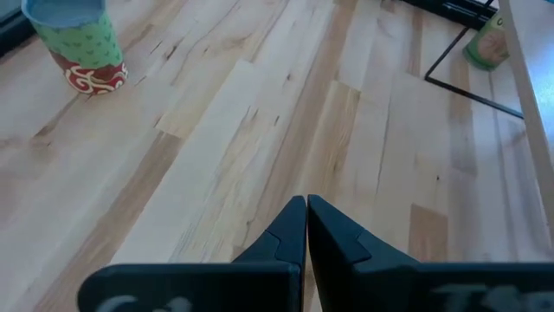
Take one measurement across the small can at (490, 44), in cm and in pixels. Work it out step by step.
Real size ≈ 6.3 cm
Edges: (479, 33), (505, 59)
Size in pixels = sqrt((505 - 479)^2 + (59 - 33)^2) = 37 px
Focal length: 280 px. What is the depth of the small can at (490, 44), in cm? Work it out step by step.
Distance = focal length * real size / size in pixels = 280 * 6.3 / 37 = 47.7 cm
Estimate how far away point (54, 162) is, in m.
0.27
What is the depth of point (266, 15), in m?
0.45
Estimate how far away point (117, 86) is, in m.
0.32
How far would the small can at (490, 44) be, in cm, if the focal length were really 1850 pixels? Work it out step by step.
Distance = focal length * real size / size in pixels = 1850 * 6.3 / 37 = 315.0 cm
